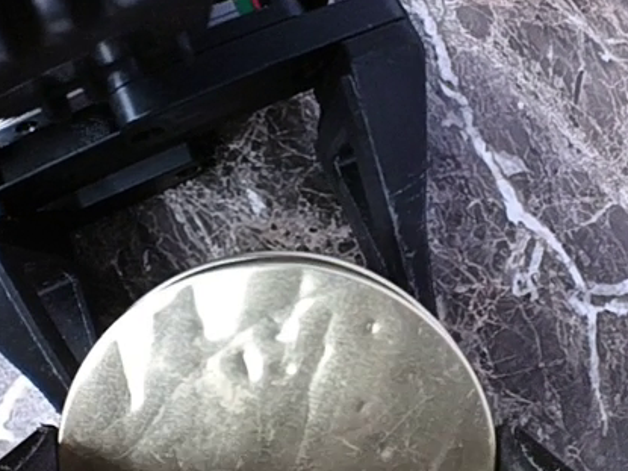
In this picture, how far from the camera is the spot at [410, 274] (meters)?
around 0.123 meters
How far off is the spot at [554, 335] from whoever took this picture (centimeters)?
around 16.7 centimeters
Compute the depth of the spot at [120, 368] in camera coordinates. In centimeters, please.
around 8.7 centimeters
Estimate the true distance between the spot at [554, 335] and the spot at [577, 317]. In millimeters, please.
around 11 millimeters
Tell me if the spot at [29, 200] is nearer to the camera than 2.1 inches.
no
